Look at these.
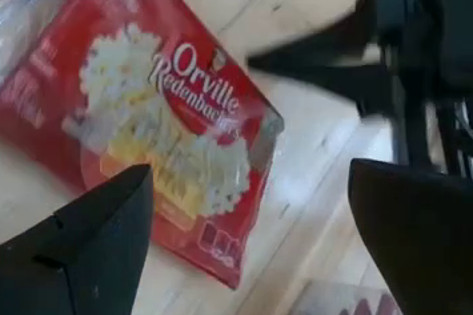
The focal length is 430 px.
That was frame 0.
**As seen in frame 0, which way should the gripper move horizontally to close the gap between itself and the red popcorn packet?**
Left.

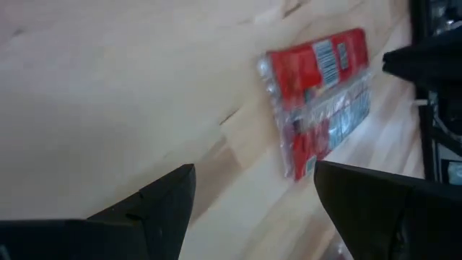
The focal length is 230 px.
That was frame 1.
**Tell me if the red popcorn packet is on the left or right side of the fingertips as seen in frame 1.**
Right.

